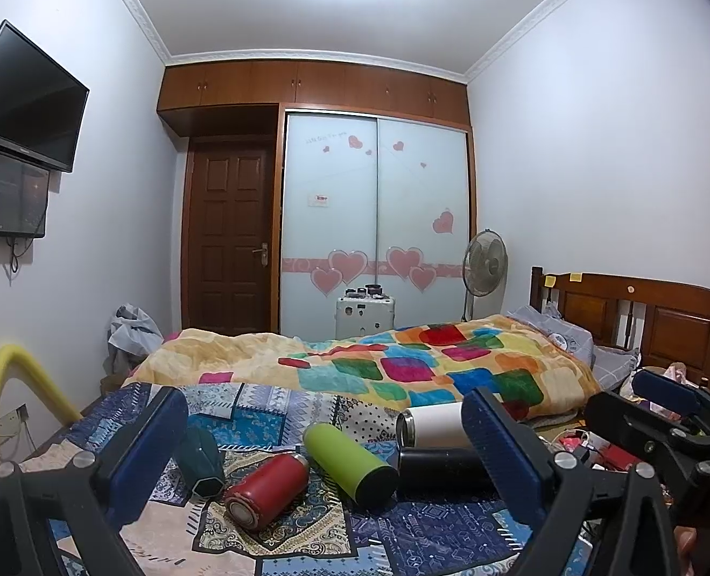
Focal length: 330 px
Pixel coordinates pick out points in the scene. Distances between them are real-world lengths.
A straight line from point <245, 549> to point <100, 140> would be 79.7 in long.
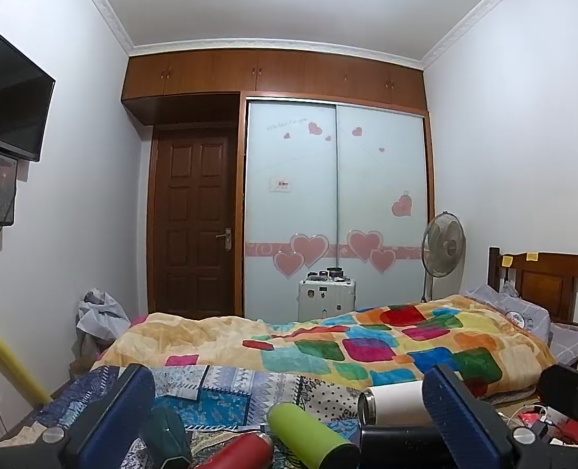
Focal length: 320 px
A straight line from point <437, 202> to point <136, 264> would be 108.0 in long.
